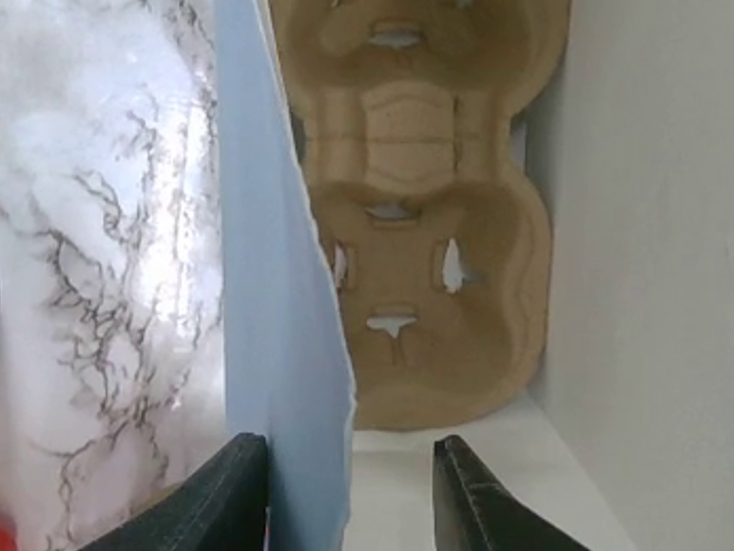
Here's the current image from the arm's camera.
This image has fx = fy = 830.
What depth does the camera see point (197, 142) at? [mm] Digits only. 327
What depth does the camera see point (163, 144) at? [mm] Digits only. 326
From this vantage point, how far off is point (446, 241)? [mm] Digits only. 339
